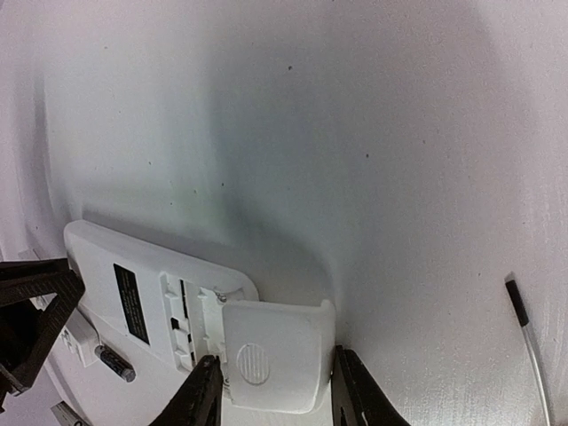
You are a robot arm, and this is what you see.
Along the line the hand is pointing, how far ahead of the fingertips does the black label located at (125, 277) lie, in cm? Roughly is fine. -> 3 cm
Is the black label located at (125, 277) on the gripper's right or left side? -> left
